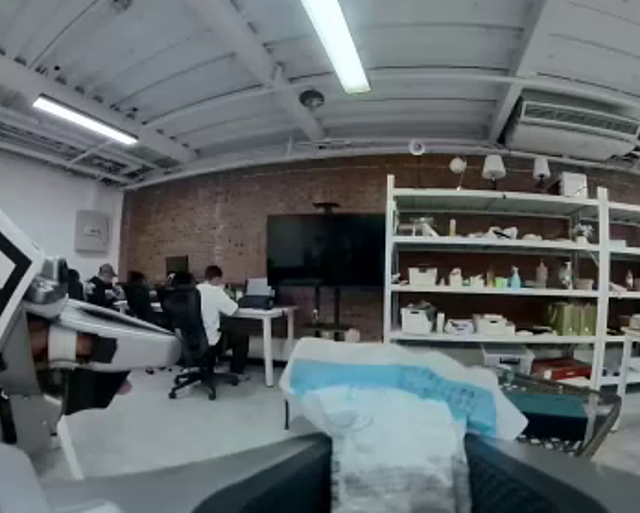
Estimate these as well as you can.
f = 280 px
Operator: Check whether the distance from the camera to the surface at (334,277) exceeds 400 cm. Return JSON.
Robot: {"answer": false}
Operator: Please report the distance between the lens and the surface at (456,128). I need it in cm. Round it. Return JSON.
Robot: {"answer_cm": 281}
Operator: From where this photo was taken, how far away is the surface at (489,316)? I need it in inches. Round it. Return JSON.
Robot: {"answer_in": 77}
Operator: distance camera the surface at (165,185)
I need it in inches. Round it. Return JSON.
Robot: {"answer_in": 167}
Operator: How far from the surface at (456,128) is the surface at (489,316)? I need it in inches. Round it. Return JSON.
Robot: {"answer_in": 86}
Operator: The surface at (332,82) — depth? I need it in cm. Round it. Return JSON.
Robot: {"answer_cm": 228}
